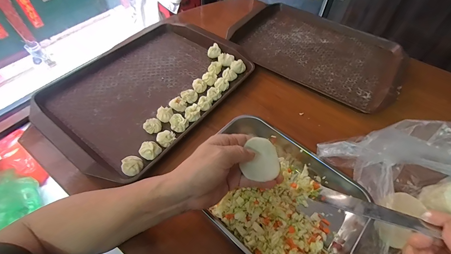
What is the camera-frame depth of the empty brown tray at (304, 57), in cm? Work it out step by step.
Opposite edges: (232, 25), (401, 86)
Actual size across the line of sight ≈ 46.1 cm
Size in pixels = sqrt((401 - 232)^2 + (86 - 25)^2) = 180 px
Focal length ≈ 230 px
Depth = focal length * actual size / size in pixels = 230 * 46.1 / 180 = 58.9 cm
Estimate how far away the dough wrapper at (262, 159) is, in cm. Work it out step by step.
Opposite edges: (259, 137), (259, 182)
Actual size across the line of sight ≈ 6.3 cm
Size in pixels = 182 - 137 = 45 px
Depth = focal length * actual size / size in pixels = 230 * 6.3 / 45 = 32.2 cm
